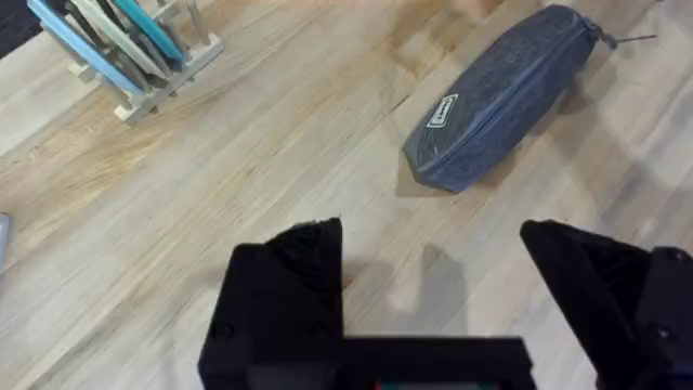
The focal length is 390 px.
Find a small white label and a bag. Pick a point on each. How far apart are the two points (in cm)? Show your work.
Small white label: at (439, 119), depth ≈ 37.4 cm
Bag: at (501, 95), depth ≈ 33.0 cm
Gap across the image ≈ 4.3 cm
Depth gap = 37.4 - 33.0 = 4.4 cm
Distance = √(gap across the image² + depth gap²) = √(4.3² + 4.4²) = 6.2 cm
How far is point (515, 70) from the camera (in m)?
0.35
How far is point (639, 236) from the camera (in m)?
0.41
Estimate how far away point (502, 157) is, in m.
0.39
